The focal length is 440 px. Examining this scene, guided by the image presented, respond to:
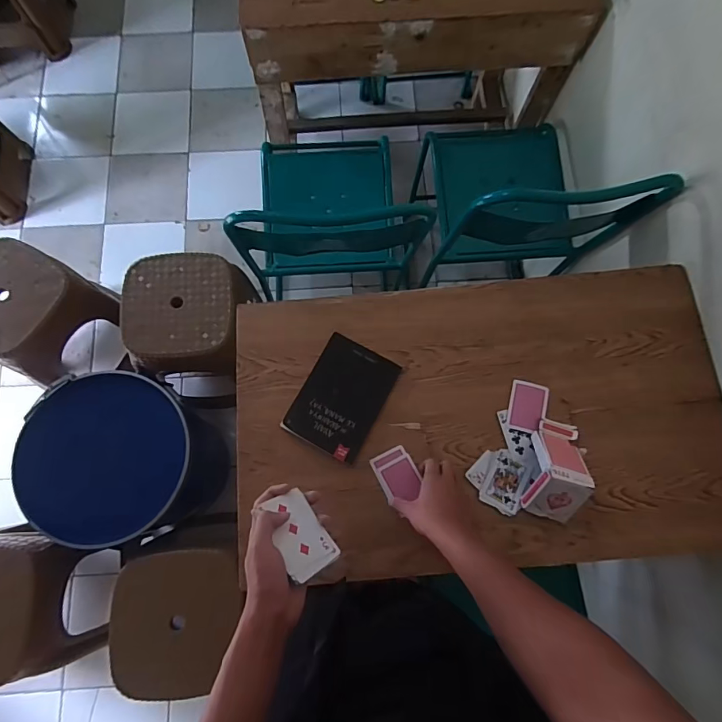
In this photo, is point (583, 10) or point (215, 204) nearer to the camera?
point (583, 10)

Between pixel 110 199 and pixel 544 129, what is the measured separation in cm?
145.9

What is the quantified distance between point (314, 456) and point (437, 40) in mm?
981

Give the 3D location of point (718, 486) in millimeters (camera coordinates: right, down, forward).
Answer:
(569, 205, 728)

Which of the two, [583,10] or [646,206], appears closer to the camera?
[646,206]

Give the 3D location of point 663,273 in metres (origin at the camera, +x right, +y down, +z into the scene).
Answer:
(0.534, -0.152, 0.817)

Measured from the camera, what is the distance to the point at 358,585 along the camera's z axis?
0.65 metres

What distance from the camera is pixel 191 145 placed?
1.71 metres

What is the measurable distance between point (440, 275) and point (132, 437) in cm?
108.3

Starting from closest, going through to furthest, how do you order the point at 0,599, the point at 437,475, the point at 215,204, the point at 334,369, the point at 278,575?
1. the point at 278,575
2. the point at 437,475
3. the point at 334,369
4. the point at 0,599
5. the point at 215,204

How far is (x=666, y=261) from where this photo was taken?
0.87 meters

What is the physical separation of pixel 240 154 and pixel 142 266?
0.74 meters

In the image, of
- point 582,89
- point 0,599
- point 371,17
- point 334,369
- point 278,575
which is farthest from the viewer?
point 582,89

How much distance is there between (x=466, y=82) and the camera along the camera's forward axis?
1.64 meters

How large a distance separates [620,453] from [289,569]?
0.57m

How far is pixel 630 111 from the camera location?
3.042 feet

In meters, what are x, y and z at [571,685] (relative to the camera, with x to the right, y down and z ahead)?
(0.158, 0.248, 0.335)

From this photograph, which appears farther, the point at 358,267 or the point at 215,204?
the point at 215,204

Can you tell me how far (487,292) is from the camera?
78.7 cm

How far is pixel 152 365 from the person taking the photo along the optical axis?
1.03 meters

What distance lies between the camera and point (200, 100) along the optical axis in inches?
67.05

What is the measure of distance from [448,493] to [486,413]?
0.608 ft

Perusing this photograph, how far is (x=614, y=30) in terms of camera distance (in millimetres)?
973
